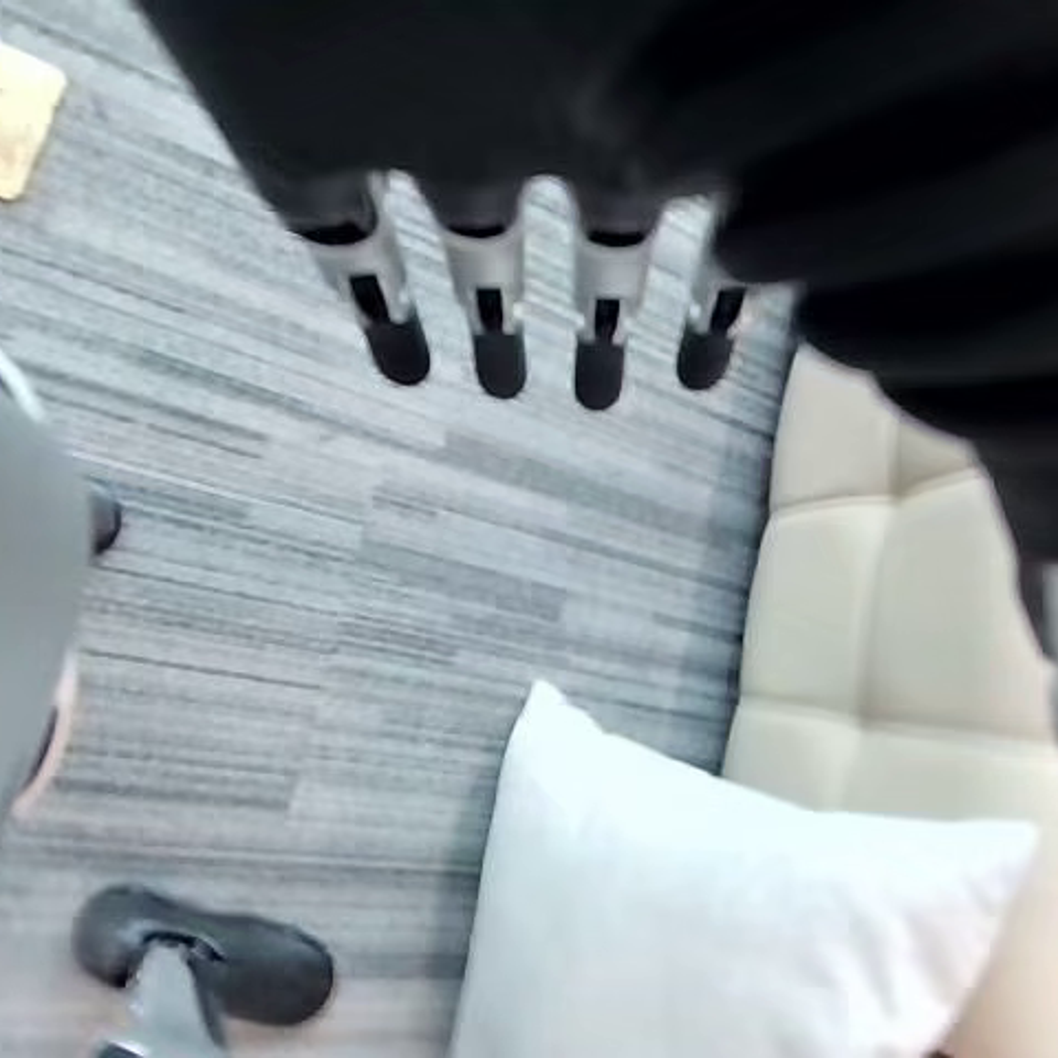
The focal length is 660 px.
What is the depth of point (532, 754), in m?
0.542
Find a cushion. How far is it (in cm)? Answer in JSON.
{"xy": [671, 913], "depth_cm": 38.7}
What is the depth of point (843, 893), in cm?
34.3
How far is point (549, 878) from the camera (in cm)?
46.4
